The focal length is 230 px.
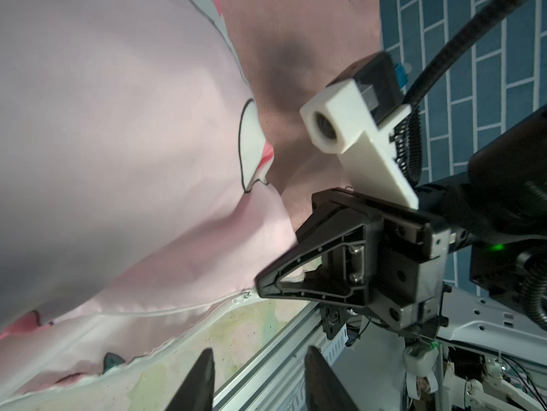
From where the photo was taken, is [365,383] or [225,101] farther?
[365,383]

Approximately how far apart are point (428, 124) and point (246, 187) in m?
0.587

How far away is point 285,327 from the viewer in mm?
324

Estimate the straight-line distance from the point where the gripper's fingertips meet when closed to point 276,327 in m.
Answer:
0.243

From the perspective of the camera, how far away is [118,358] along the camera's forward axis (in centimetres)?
17.0

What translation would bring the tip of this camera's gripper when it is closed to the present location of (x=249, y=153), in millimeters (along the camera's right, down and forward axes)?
(-10, -80, 35)

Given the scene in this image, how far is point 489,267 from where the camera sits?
195 millimetres

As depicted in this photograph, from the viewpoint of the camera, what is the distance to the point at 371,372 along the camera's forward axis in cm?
52.2

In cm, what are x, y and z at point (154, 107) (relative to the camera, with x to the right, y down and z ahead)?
(-4.3, -3.3, 8.2)

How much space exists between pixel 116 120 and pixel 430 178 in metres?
0.666

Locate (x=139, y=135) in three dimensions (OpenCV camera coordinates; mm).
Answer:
(-50, -24, 84)

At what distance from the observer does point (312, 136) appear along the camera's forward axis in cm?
14.0

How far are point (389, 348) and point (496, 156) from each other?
2.010ft

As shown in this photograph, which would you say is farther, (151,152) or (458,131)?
(458,131)

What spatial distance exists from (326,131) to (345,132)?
12 mm

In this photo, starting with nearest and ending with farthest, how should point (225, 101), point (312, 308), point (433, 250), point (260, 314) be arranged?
point (225, 101) → point (433, 250) → point (260, 314) → point (312, 308)

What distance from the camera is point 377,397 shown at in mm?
542

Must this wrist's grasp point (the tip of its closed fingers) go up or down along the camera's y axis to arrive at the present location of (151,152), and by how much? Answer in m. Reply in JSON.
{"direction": "up", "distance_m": 0.072}

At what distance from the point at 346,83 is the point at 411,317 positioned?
13.2cm

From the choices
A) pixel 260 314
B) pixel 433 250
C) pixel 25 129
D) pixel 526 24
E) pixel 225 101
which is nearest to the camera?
pixel 25 129

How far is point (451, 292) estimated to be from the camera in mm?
339

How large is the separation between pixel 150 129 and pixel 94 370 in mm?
183

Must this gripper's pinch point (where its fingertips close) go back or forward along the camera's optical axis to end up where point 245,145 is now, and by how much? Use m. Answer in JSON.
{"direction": "forward", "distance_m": 0.030}

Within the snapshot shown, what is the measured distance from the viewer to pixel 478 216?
0.158m

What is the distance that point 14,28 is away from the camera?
0.061 metres

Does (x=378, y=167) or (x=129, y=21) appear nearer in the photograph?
(x=129, y=21)

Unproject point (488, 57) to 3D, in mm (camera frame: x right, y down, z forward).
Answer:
(414, -267, 471)
